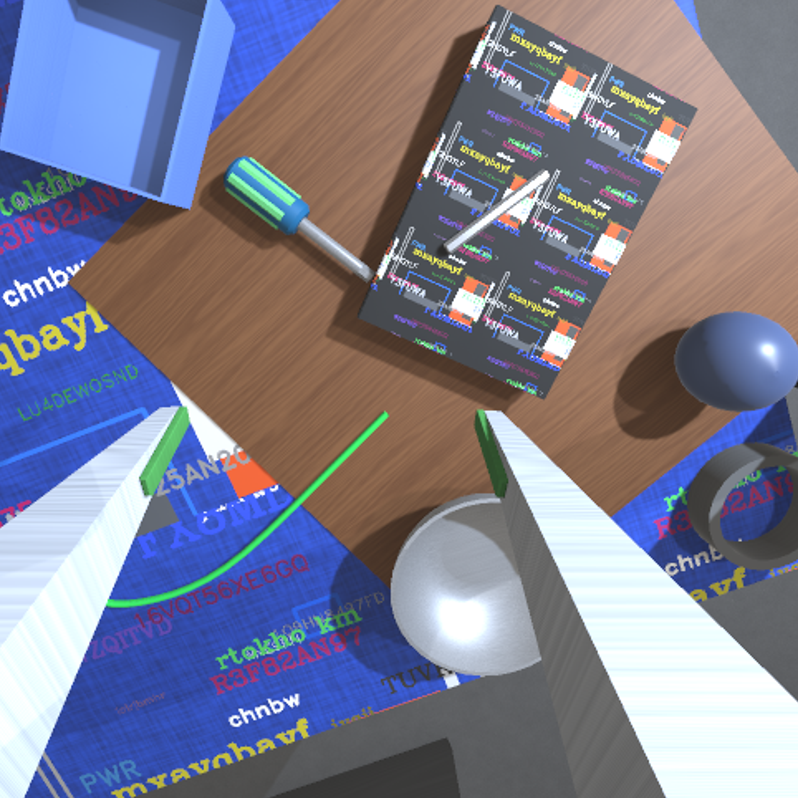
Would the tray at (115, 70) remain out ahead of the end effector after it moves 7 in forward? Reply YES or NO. YES
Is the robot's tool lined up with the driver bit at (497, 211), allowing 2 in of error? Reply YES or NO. NO
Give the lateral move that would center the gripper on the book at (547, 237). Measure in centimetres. Right by 13 cm
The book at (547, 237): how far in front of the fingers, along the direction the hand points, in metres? 0.20 m
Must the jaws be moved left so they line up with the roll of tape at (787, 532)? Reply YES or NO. NO
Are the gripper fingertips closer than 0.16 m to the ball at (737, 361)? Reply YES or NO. NO
